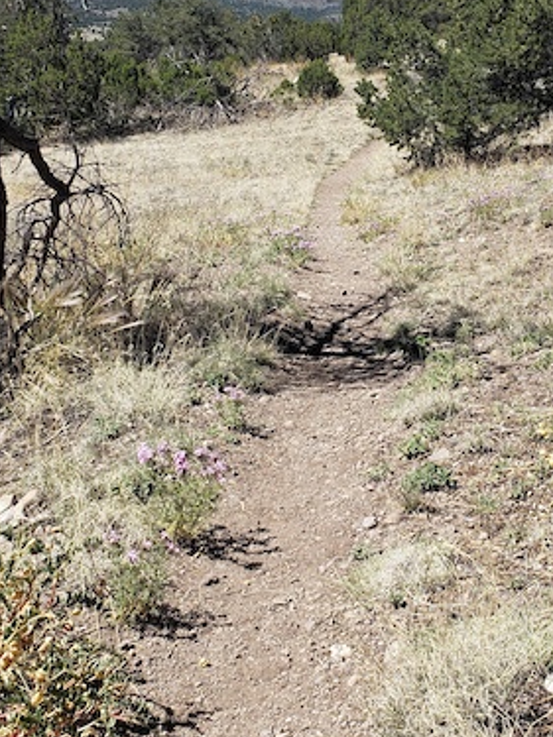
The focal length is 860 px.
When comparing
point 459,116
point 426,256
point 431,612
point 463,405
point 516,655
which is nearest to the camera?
point 516,655

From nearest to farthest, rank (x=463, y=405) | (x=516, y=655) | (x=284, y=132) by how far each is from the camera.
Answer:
(x=516, y=655) < (x=463, y=405) < (x=284, y=132)

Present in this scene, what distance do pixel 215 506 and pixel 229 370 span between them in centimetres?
210

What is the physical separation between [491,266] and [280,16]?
148ft

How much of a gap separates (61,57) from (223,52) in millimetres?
20999

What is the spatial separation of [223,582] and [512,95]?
45.4 ft

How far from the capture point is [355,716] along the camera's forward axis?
3640mm

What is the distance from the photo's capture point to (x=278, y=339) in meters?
8.44

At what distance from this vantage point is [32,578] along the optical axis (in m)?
3.89

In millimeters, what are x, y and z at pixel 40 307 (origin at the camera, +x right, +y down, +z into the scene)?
(-1957, -543, 7457)

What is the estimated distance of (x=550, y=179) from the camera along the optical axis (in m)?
12.9

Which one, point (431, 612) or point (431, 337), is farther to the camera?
point (431, 337)

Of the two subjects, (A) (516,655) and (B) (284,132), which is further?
(B) (284,132)

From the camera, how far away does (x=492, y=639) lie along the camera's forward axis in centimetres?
340

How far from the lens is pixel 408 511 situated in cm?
493

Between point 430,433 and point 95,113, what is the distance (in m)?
26.7

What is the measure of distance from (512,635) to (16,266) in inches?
220

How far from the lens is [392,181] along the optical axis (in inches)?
663

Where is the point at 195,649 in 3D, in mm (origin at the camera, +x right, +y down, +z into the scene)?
(-351, 1263, 4253)

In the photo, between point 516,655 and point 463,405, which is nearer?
point 516,655

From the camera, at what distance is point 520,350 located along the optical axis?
21.7 ft

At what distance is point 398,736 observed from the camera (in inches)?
131

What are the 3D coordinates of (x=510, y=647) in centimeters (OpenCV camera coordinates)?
(87, 102, 330)
